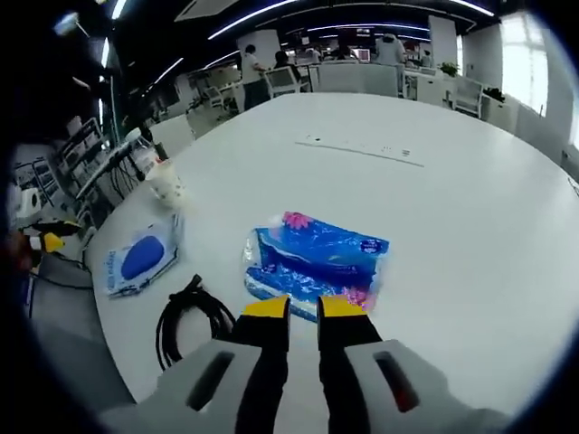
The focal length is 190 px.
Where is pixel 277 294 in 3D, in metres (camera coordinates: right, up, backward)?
(-0.020, -0.081, -0.176)

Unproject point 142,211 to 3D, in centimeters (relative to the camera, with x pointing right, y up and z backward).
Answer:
(-38.5, 0.2, -36.4)

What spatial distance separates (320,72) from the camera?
0.884 metres

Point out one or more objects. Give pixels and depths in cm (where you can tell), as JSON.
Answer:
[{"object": "tissue pack", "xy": [317, 260], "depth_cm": 17.7}, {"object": "white table", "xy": [471, 208]}, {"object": "thin strip", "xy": [362, 154], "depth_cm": 35.0}, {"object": "cable", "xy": [192, 317]}]

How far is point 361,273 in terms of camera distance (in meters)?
0.160

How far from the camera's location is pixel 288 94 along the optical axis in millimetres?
971

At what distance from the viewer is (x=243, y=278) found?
0.676ft

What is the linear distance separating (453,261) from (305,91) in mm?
3004

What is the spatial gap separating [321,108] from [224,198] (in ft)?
1.711

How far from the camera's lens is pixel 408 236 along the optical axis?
20.4 centimetres

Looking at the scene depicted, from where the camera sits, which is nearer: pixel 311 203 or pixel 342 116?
pixel 311 203

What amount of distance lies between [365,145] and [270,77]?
269.8cm

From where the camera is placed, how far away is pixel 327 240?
205 millimetres

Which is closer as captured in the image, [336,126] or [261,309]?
[261,309]

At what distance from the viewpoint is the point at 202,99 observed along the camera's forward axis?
4000mm

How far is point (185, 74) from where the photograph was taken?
3548 mm

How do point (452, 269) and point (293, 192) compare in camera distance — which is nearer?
point (452, 269)

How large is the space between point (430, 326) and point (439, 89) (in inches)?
130.86
